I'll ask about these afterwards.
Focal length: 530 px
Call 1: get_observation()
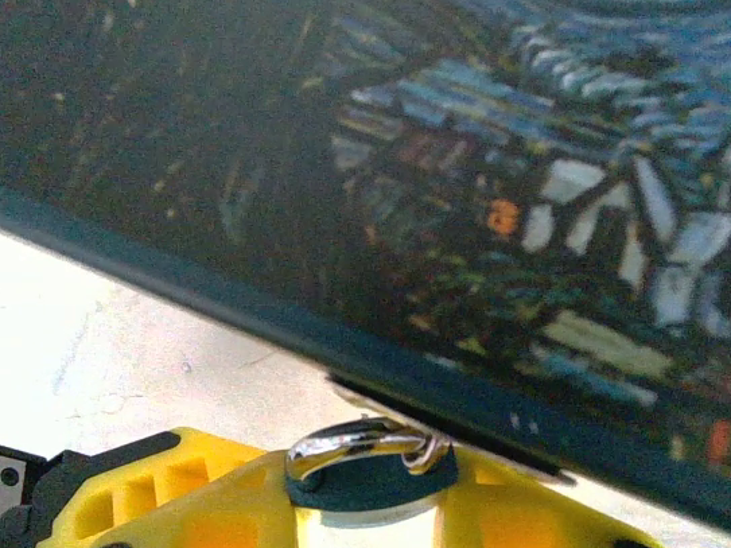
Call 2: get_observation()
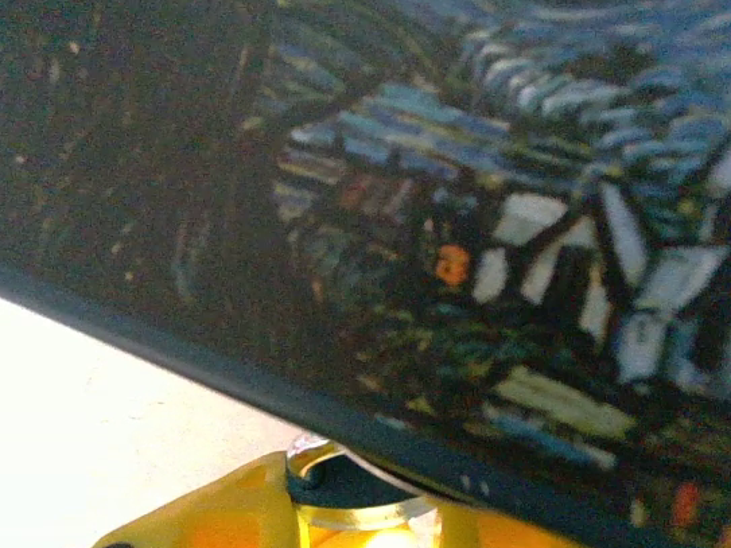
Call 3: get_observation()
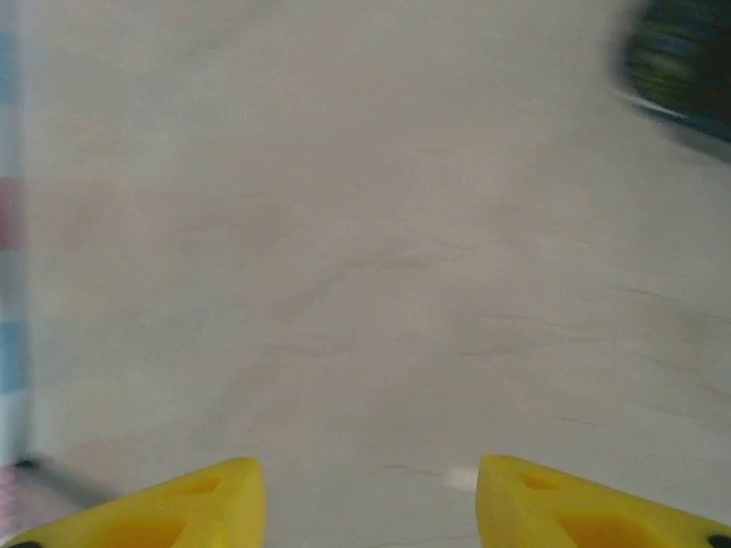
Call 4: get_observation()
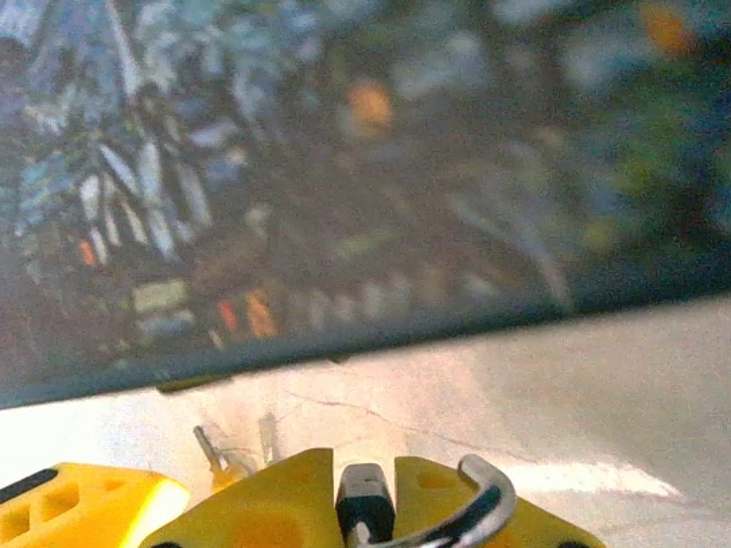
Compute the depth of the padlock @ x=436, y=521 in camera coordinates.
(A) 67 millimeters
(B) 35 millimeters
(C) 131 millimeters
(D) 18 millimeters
A
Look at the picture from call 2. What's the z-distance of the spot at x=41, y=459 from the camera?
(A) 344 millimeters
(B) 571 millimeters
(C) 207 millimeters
A
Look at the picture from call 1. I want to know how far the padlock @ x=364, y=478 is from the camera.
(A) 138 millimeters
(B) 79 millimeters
B
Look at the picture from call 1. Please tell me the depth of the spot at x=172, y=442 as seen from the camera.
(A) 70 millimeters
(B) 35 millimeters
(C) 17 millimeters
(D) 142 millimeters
D
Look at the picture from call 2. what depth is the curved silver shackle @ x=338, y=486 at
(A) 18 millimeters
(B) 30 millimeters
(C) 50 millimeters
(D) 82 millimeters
D
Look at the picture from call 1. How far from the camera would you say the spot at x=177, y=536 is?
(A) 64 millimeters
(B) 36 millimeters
A
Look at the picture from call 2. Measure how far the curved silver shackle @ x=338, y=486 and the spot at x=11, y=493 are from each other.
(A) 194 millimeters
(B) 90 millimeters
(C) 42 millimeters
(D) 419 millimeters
D
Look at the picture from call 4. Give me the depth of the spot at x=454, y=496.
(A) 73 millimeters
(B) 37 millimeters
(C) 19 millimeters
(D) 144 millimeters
A
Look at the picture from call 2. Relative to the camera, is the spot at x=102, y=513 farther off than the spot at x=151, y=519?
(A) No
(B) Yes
B
